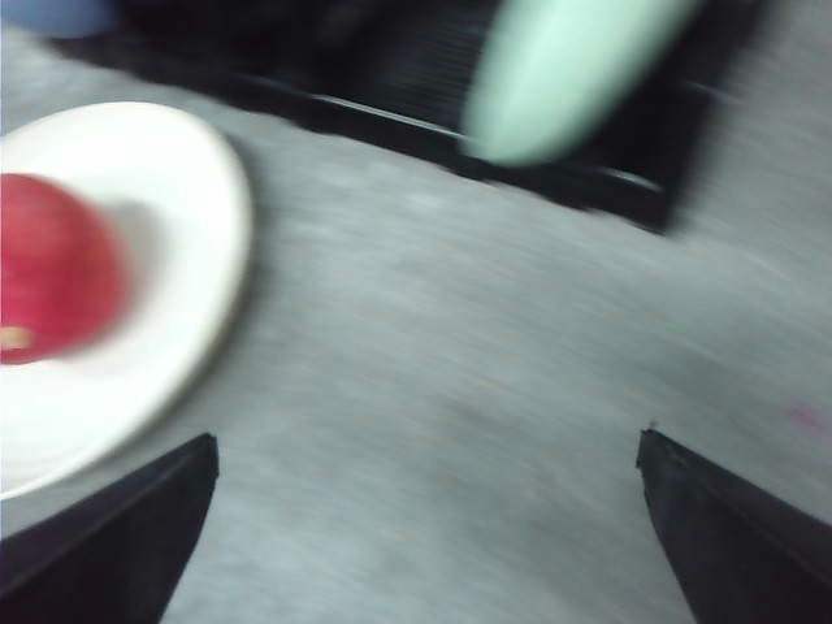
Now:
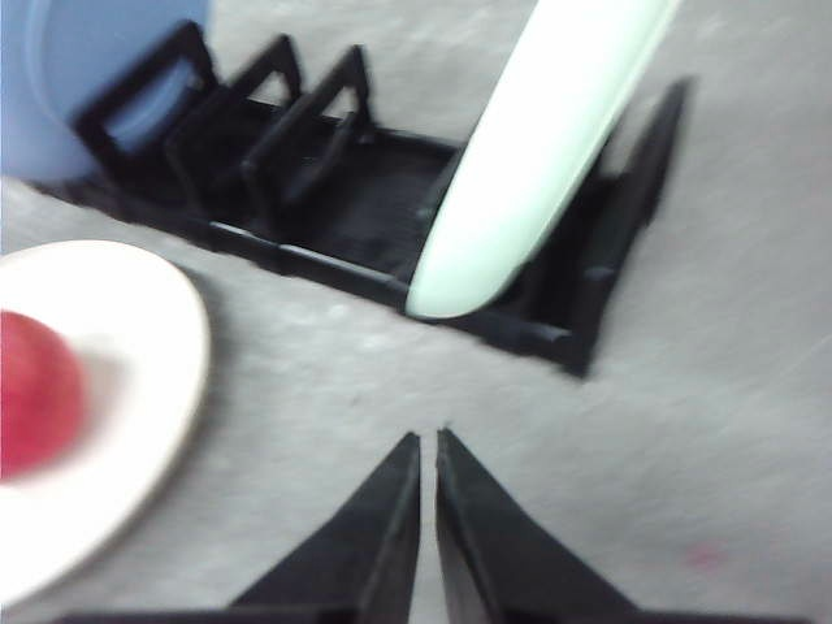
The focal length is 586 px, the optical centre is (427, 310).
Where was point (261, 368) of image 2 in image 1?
[304, 234]
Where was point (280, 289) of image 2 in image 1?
[318, 148]
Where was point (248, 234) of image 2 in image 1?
[283, 87]
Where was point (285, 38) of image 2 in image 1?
out of view
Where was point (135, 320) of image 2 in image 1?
[169, 188]
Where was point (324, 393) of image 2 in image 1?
[372, 259]
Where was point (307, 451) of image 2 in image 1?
[357, 319]
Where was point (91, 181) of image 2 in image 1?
[109, 36]
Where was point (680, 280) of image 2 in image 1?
[786, 117]
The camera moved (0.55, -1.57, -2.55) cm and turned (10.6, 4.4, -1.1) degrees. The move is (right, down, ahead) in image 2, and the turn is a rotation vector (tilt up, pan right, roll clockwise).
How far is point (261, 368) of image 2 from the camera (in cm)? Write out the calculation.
Match in image 1: (304, 234)
Lens distortion: small
With the camera's turn undone = (304, 234) rotated by (-10.6, -4.4, 1.1) degrees = (258, 340)
Shift in y = 340 - 368 = -28 px
Pixels from centre = 340 - 310 = 30 px
Depth = (focal length × move down - pixels from centre × move ahead) / shift = (586 × (-1.57) - 30 × (-2.55)) / (-28) = (-920.02 - (-76.5)) / (-28) = -843.52 / (-28) = 30.1 cm
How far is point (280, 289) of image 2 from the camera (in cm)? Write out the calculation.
Match in image 1: (318, 148)
Lens distortion: small
With the camera's turn undone = (318, 148) rotated by (-10.6, -4.4, 1.1) degrees = (277, 256)
Shift in y = 256 - 289 = -33 px
Pixels from centre = 256 - 310 = -54 px
Depth = (focal length × move down - pixels from centre × move ahead) / shift = (586 × (-1.57) - (-54) × (-2.55)) / (-33) = (-920.02 - 137.7) / (-33) = -1057.72 / (-33) = 32.1 cm
